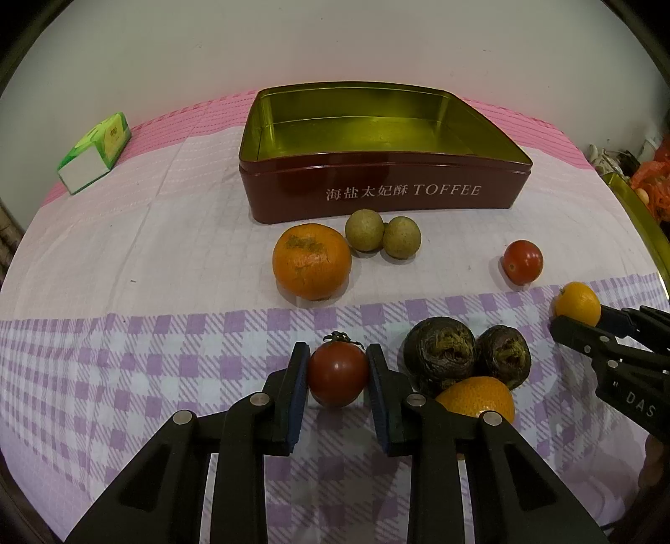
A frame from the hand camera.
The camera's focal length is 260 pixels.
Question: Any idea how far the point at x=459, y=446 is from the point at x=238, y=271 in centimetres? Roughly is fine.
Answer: 15

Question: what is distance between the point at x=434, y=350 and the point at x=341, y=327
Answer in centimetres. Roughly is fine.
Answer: 5

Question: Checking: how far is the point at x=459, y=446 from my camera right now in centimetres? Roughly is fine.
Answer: 6

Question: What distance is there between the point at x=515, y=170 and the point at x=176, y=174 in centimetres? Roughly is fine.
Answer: 32

